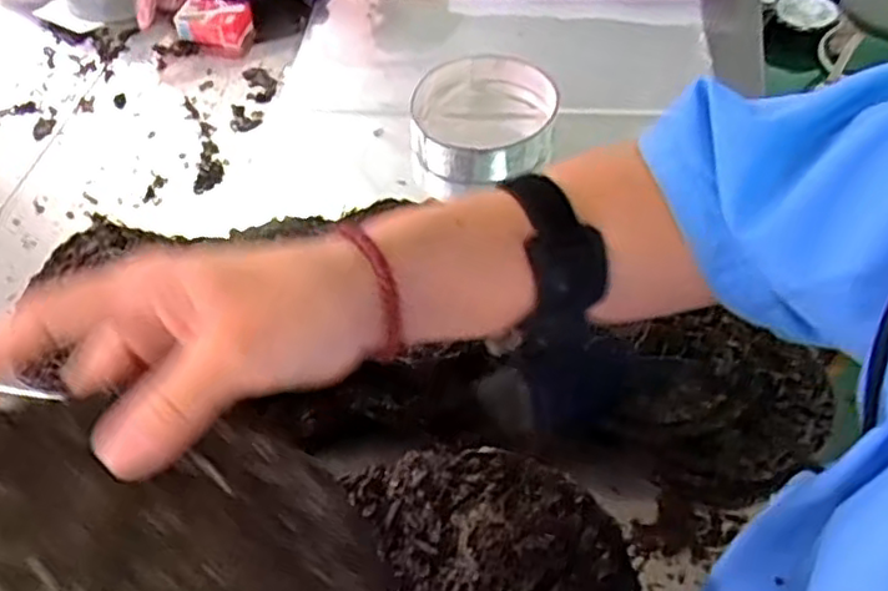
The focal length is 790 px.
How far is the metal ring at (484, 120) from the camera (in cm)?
109.8
